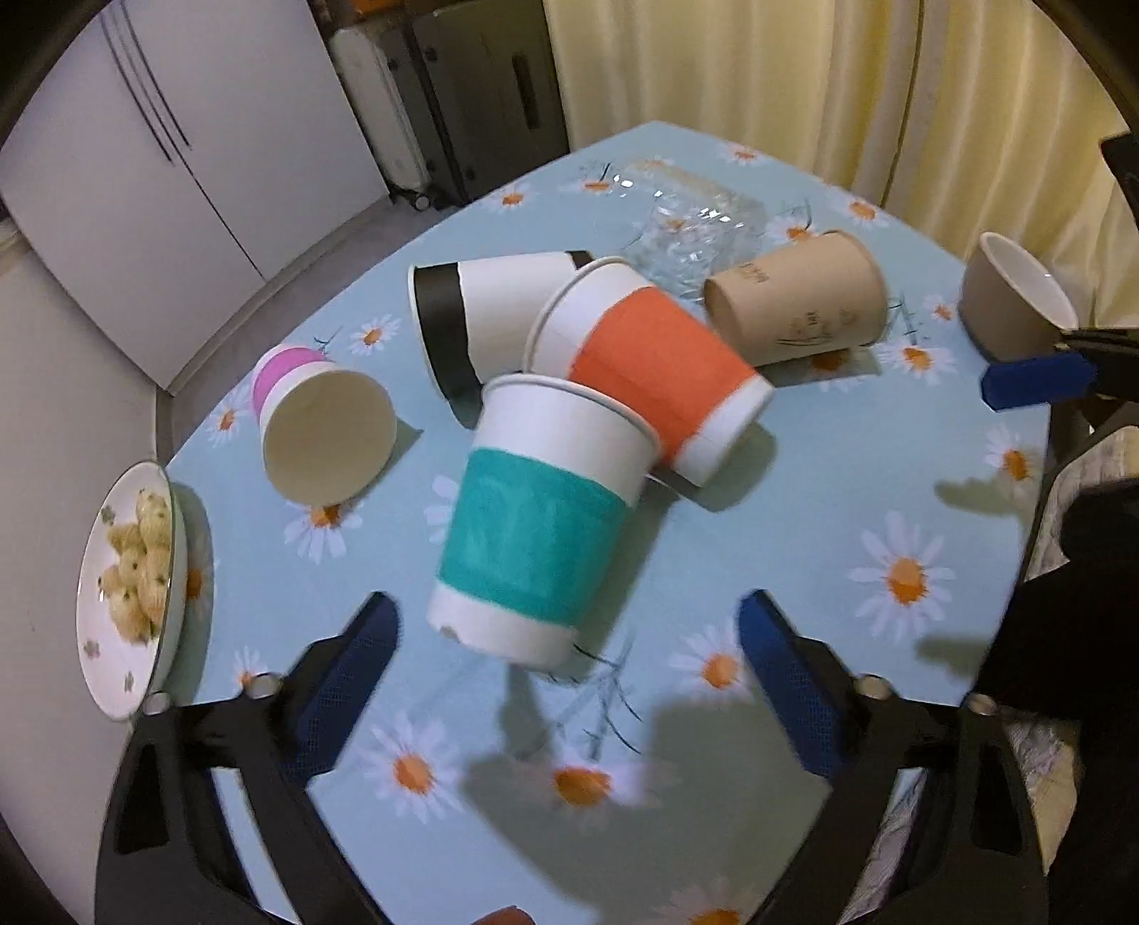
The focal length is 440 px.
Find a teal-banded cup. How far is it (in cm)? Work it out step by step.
Location: (559, 460)
Edges: (495, 655), (582, 387)
Apparent size = √((582 − 495)² + (655 − 387)²) = 282 px
True size ≈ 9.3 cm
Depth = focal length × true size ÷ apparent size = 440 × 9.3 ÷ 282 = 14.5 cm
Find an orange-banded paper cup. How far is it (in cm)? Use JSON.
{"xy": [606, 332], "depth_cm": 16.7}
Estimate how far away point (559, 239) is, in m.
0.298
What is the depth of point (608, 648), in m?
0.175
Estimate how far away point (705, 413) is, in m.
0.158
